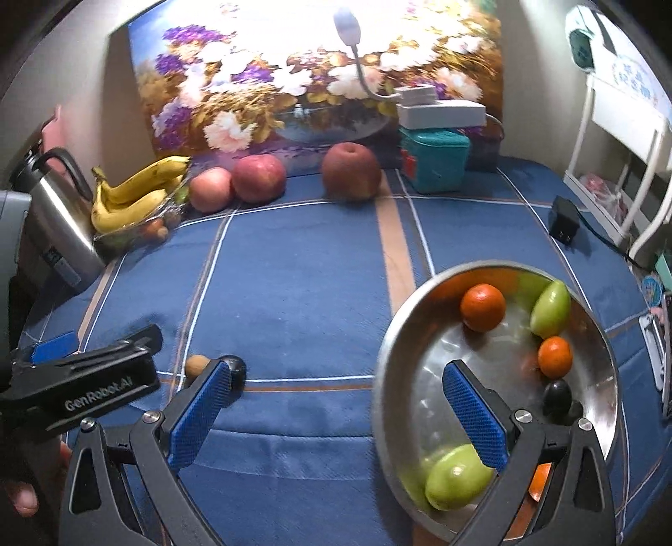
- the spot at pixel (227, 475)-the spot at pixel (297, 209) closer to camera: The spot at pixel (227, 475)
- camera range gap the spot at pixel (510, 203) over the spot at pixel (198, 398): 21.7 centimetres
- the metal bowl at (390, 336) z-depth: 17.1 centimetres
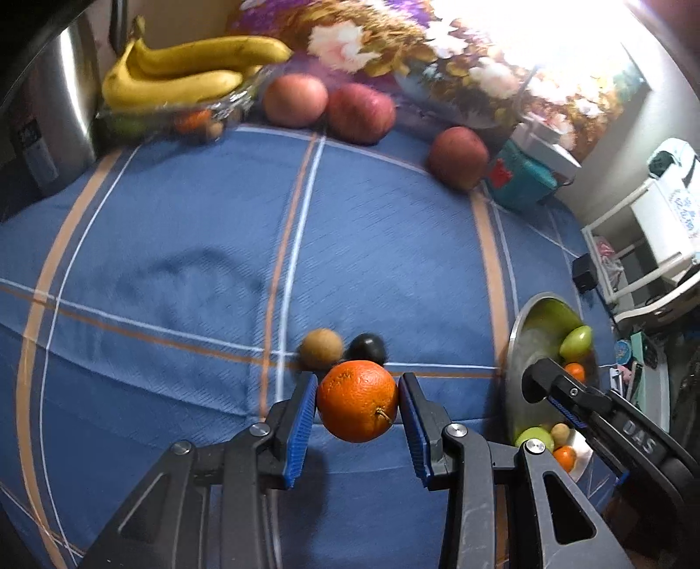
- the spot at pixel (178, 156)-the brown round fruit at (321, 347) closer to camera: The brown round fruit at (321, 347)
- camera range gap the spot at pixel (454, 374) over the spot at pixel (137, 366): 7.3 centimetres
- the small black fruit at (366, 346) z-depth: 16.9 centimetres
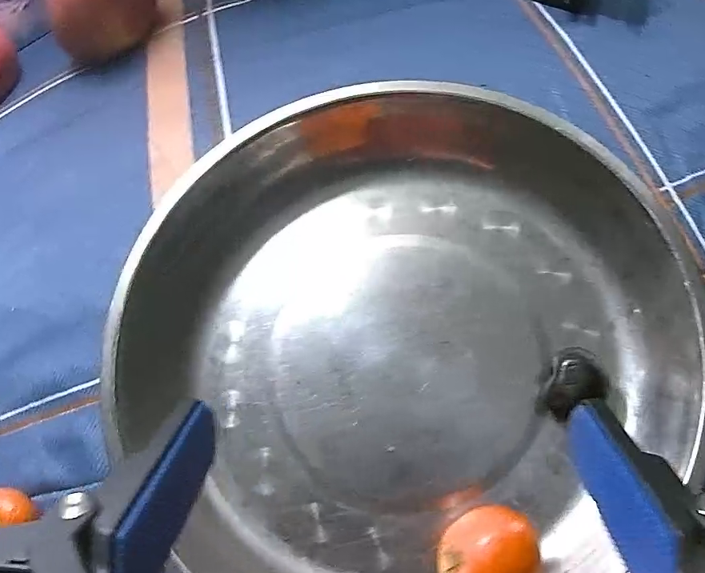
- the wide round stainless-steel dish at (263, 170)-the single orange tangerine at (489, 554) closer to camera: The single orange tangerine
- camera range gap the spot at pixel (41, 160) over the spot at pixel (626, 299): 7.6 centimetres
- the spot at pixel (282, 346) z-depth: 20.0 centimetres
